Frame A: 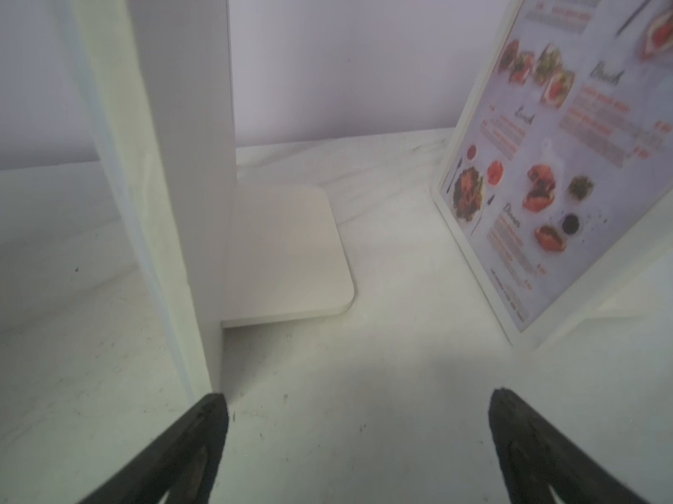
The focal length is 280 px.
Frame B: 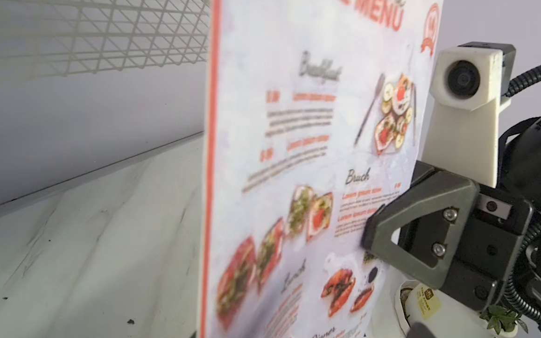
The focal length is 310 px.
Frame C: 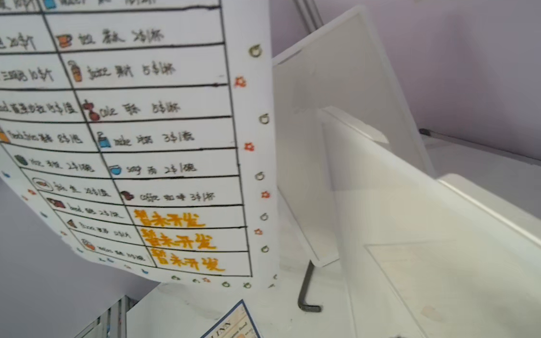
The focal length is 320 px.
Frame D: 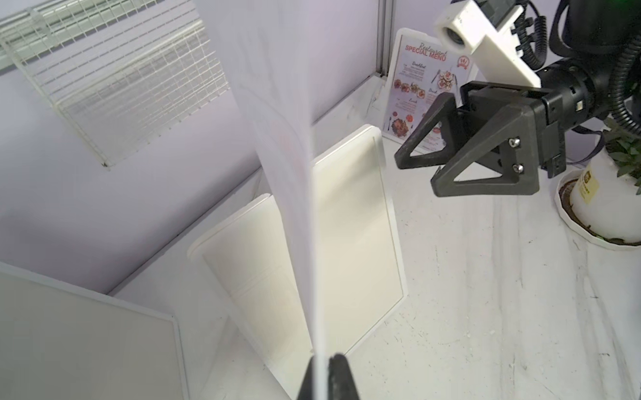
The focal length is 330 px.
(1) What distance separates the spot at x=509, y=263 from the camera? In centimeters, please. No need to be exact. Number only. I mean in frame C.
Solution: 12
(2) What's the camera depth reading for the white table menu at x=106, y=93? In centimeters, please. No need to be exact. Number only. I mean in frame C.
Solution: 17
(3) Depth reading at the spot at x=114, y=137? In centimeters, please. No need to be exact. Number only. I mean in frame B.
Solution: 51
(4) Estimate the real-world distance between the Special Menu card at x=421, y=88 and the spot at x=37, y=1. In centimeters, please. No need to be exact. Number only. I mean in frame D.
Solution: 59
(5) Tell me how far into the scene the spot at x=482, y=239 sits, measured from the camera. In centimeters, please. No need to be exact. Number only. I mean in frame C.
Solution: 13
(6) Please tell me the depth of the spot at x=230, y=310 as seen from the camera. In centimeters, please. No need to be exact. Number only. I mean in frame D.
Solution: 33
